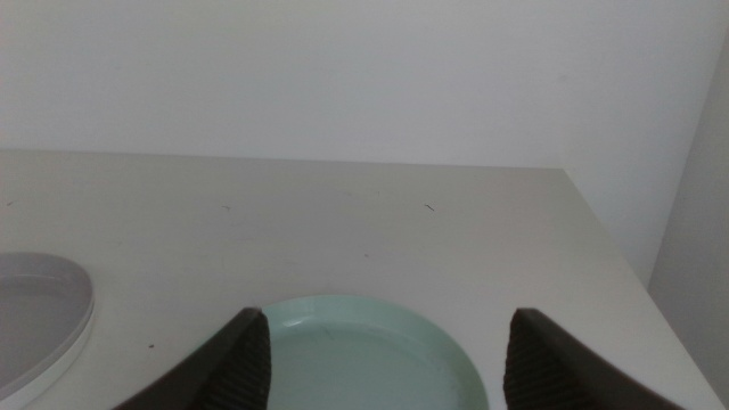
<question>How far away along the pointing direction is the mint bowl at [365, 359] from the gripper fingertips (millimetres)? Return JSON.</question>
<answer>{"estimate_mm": 183}</answer>
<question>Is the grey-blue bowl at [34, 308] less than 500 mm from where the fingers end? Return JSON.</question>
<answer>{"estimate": true}</answer>
